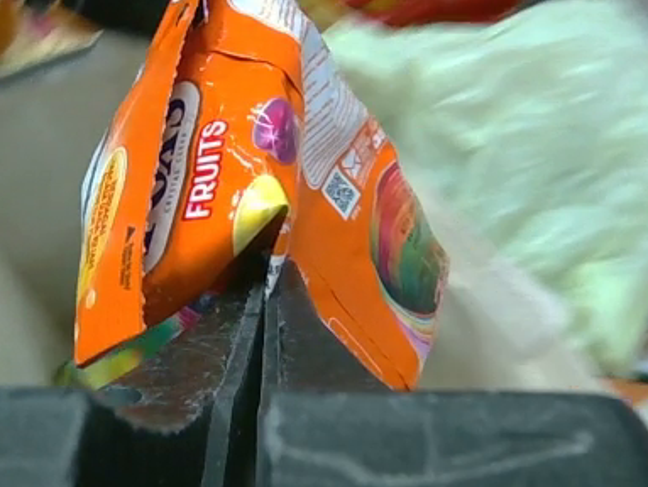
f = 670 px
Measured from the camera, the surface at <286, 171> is 0.12 meters away.
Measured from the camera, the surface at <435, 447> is 0.03 meters away.
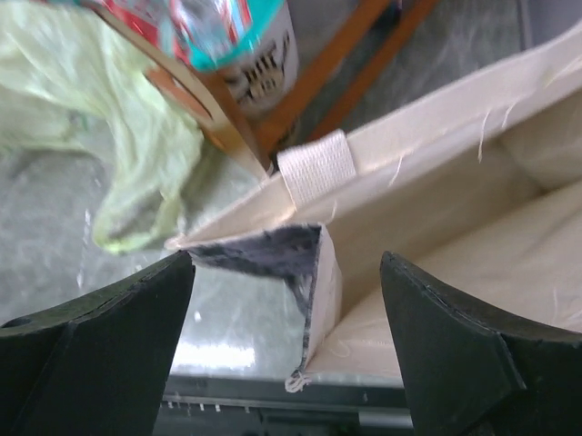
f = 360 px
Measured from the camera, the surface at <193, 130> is 0.43 meters away.
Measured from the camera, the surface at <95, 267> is 0.49 meters away.
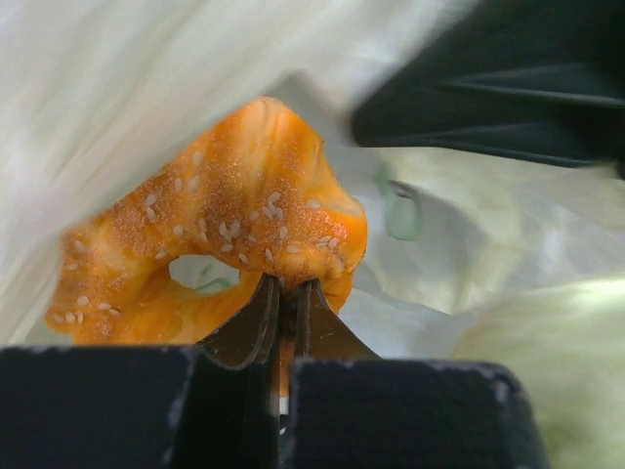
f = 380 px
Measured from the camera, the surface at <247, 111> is 0.12 meters away.
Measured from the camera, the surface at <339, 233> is 0.12 meters away.
